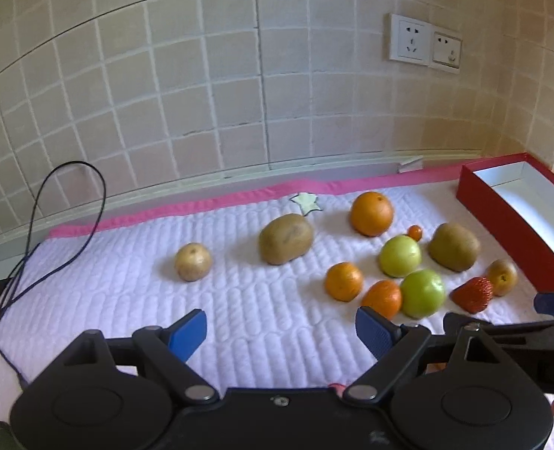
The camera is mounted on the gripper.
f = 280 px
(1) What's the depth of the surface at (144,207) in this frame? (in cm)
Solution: 43.2
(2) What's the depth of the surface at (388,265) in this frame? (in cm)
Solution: 29.2
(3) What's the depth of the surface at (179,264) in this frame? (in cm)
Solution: 29.6
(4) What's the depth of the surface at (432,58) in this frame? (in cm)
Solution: 37.6
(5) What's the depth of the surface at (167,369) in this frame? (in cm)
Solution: 6.6
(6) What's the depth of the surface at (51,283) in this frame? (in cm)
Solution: 28.9
